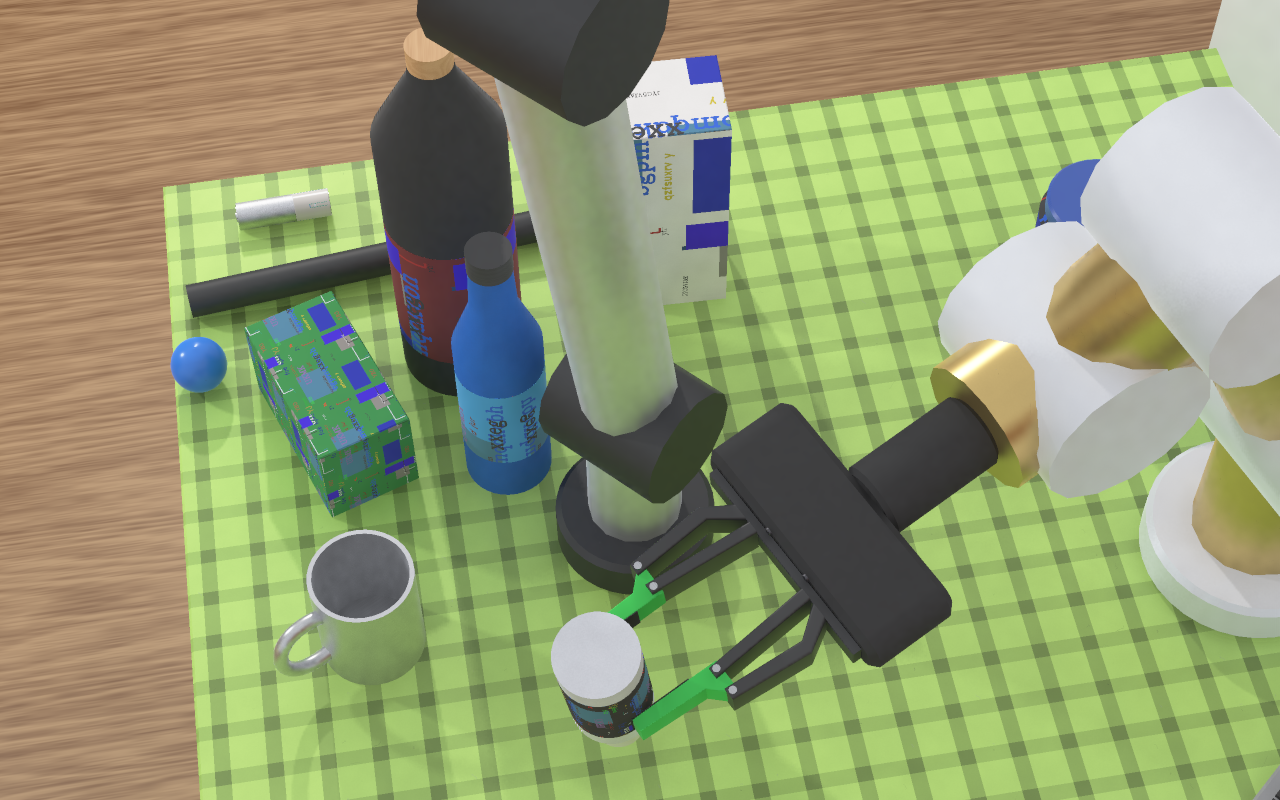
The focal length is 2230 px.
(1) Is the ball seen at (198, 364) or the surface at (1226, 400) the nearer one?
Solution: surface at (1226, 400)
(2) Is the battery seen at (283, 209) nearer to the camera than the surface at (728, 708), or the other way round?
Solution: surface at (728, 708)
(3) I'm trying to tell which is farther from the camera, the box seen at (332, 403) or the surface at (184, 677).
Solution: surface at (184, 677)
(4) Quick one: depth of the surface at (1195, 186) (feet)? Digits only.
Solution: 3.7
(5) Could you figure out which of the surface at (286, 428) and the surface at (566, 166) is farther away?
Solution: surface at (286, 428)
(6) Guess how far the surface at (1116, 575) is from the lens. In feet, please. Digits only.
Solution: 5.0
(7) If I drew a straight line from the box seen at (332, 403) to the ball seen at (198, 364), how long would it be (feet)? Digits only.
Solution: 0.4
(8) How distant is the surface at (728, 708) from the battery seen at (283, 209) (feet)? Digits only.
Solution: 1.7
